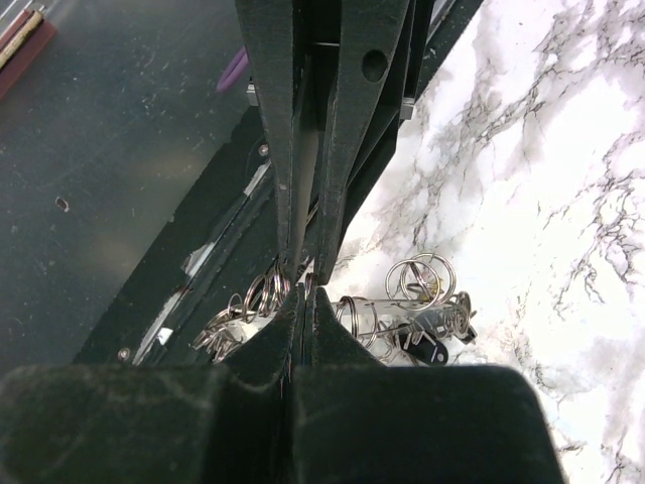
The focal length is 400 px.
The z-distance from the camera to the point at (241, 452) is 0.049 meters.
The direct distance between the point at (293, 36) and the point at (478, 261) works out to 0.260 meters.
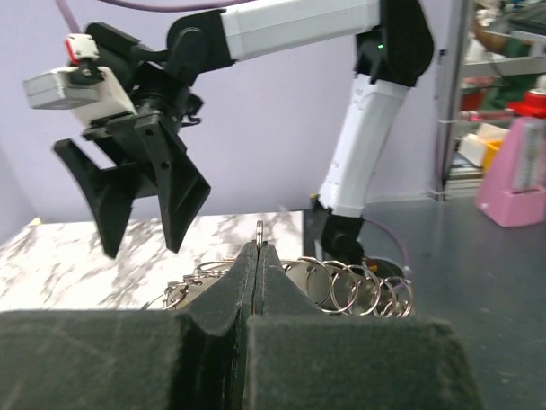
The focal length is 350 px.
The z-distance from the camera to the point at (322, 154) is 0.822 meters.
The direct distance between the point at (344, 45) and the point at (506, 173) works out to 0.404 meters.
